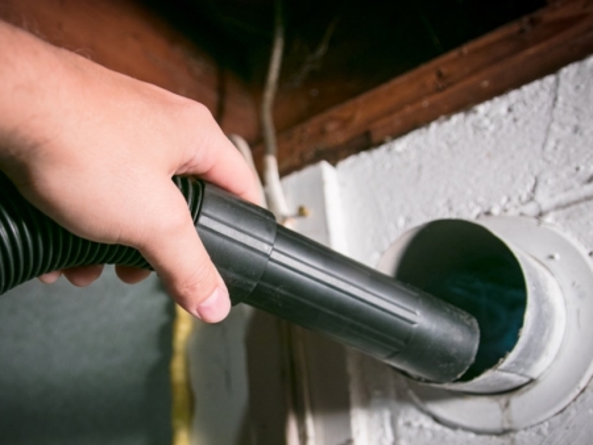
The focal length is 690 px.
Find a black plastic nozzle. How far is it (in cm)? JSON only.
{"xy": [332, 292], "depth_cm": 31.3}
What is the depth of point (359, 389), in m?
0.416
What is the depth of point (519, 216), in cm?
38.3
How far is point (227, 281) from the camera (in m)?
0.295
